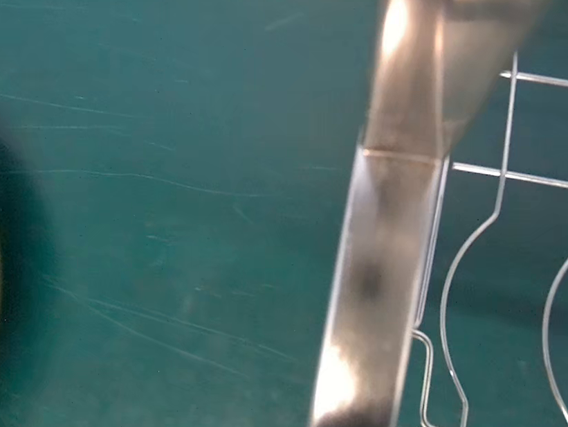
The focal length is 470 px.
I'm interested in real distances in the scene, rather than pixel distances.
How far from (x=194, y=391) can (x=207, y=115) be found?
0.389ft

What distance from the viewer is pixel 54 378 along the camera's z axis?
0.214m

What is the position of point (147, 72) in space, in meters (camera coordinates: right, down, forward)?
(-0.067, -0.066, 0.236)

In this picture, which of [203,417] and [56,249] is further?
[56,249]

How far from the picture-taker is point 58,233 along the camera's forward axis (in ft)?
0.739

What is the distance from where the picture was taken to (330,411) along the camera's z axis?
0.068 metres

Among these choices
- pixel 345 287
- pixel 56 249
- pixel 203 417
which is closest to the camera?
pixel 345 287

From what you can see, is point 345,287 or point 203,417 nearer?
point 345,287

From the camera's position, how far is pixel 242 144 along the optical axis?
0.733ft

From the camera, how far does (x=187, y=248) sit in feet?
0.713

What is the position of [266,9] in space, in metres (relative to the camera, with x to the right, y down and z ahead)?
(-0.008, -0.097, 0.235)

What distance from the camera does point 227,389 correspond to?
20.4 centimetres

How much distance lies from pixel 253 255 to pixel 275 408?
0.204 ft

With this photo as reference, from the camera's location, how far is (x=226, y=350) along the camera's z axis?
207 millimetres

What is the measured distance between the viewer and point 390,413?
0.220ft

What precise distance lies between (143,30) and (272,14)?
0.067m

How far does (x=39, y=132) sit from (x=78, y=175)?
31 millimetres

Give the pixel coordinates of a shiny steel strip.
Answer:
(386,270)
